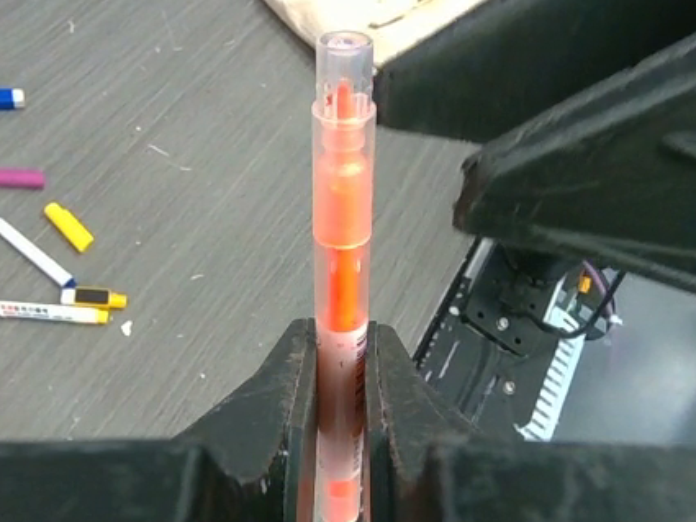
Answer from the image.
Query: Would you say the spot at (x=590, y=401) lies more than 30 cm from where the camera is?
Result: Yes
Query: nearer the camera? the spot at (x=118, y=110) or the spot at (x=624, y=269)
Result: The spot at (x=624, y=269)
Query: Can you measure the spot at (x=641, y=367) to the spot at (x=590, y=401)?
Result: Approximately 7.6 cm
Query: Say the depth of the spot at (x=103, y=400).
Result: Approximately 42.9 cm
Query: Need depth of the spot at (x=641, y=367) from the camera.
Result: Approximately 60.4 cm
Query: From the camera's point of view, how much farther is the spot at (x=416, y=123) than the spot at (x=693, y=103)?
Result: Approximately 3.4 cm
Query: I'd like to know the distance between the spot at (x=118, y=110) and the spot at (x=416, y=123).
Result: Approximately 44.8 cm
